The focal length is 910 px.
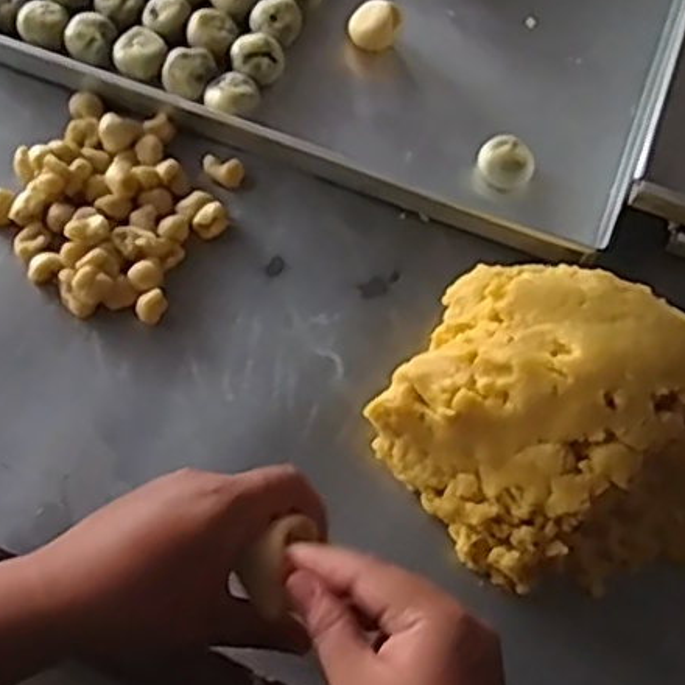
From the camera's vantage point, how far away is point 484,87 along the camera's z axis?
27.91 inches

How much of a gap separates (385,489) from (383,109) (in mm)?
290

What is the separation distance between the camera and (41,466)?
53.3 centimetres

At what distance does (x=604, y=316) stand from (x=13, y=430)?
354 millimetres

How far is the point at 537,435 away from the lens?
1.626ft

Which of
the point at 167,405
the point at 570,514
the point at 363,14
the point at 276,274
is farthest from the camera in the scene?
the point at 363,14

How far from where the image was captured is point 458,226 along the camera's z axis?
64.2 cm

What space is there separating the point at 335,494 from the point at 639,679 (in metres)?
0.20

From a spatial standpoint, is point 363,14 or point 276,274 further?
point 363,14

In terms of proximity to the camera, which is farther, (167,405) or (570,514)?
(167,405)

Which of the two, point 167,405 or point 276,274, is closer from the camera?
point 167,405

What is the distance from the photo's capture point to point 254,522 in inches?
16.63

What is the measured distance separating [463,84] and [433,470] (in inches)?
12.76

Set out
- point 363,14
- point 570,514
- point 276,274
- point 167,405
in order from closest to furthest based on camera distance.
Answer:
point 570,514, point 167,405, point 276,274, point 363,14

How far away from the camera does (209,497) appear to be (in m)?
0.41

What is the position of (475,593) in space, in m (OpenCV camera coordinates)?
(0.077, 0.148, 0.529)

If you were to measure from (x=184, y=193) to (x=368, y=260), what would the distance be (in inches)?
5.38

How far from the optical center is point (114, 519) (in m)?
0.41

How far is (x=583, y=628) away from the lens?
0.53 meters

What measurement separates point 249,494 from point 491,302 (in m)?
0.21

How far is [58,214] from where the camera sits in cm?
61.4

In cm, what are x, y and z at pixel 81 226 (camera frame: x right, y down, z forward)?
(-17.4, -7.6, 59.9)

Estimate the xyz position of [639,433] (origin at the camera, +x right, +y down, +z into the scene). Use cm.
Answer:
(15.8, 5.0, 49.0)
